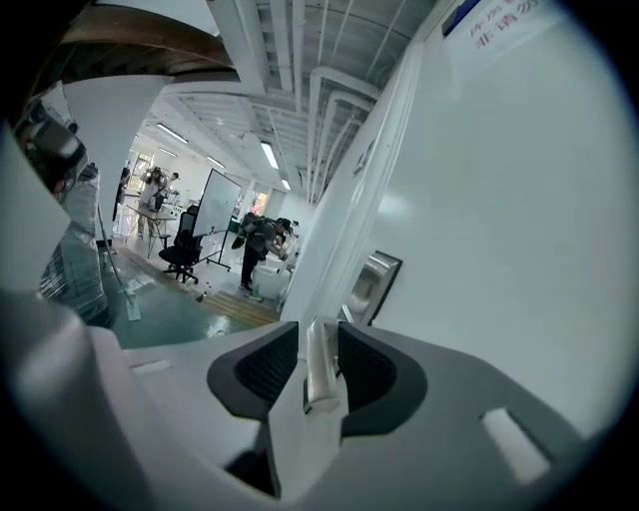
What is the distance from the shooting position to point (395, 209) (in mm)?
208

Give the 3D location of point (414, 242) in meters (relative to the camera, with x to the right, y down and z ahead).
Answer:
(0.104, -0.011, 0.147)

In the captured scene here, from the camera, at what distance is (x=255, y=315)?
1.858 metres

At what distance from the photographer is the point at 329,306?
0.310m

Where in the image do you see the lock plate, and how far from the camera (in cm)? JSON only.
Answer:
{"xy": [374, 282], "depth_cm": 18.7}

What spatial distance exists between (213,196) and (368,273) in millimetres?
2195

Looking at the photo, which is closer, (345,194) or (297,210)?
(345,194)

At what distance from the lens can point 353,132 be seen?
1308 millimetres

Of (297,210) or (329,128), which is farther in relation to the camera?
(297,210)

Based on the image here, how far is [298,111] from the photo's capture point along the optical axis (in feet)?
4.418

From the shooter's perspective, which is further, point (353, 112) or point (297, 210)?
point (297, 210)

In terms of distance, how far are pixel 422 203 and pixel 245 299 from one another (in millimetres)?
2512

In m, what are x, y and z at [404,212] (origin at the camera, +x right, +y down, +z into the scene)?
(0.116, -0.053, 0.183)

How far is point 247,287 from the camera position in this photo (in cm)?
257.9

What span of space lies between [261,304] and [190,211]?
72.63 inches

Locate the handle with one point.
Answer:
(319, 364)

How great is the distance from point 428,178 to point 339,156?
6.987 ft

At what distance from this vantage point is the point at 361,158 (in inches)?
21.27

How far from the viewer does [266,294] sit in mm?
2581
